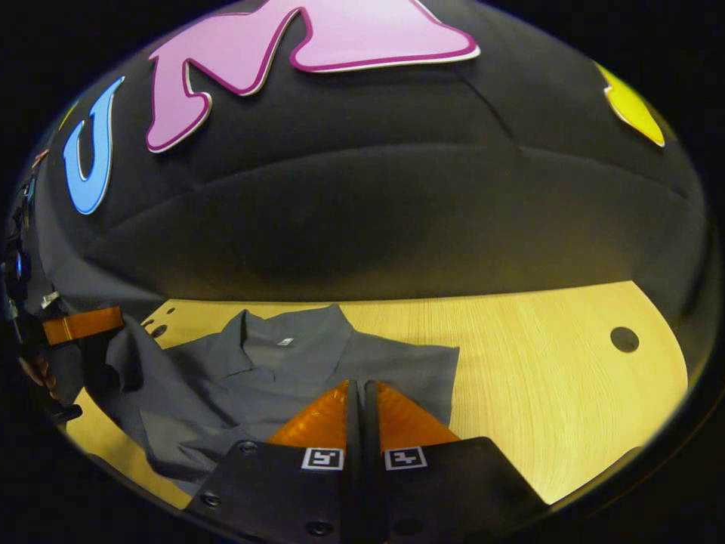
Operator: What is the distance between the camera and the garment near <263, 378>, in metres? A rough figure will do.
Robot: 0.25
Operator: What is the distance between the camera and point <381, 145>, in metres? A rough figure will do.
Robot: 0.18
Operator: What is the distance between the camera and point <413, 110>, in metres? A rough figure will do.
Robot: 0.15
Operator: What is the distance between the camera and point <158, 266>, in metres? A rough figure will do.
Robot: 0.37
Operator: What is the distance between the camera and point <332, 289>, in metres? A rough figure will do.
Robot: 0.34
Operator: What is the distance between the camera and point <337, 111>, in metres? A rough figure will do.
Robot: 0.16
